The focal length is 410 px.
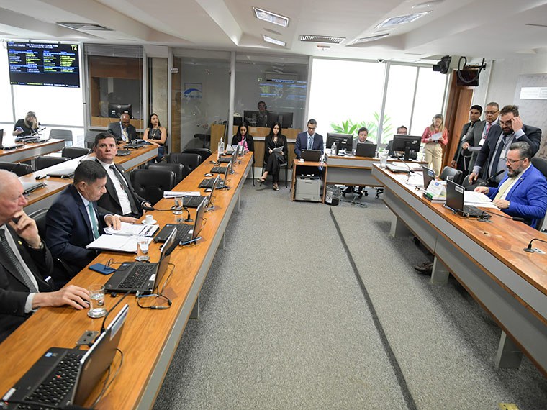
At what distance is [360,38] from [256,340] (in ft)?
17.1

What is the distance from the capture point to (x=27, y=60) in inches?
332

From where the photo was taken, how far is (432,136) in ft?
24.3

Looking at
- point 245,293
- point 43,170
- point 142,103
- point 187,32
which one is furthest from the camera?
point 142,103

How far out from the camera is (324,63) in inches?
356

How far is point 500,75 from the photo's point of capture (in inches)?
298

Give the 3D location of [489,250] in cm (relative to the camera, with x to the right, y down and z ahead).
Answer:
(153, 32, 290)

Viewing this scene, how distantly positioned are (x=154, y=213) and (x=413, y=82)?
24.7 ft

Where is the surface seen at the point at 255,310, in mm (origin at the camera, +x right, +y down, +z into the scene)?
(-155, 886, 3423)

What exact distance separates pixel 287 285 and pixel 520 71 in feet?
19.3

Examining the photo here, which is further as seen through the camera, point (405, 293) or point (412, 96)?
point (412, 96)

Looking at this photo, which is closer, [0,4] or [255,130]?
[0,4]

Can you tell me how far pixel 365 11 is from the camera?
4.20 meters

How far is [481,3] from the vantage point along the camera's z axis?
4073 millimetres

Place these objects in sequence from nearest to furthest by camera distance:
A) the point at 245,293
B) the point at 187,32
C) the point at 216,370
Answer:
1. the point at 216,370
2. the point at 245,293
3. the point at 187,32

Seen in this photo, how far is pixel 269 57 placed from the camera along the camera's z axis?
862 centimetres

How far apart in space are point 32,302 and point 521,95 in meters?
7.52

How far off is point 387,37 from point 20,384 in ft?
24.3

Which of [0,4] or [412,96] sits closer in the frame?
[0,4]

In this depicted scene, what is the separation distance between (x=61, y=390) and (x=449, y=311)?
3.18 m

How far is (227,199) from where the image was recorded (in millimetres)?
4125

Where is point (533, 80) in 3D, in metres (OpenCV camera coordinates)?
(4.11, -1.96, 6.48)

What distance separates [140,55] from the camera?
8.47 metres
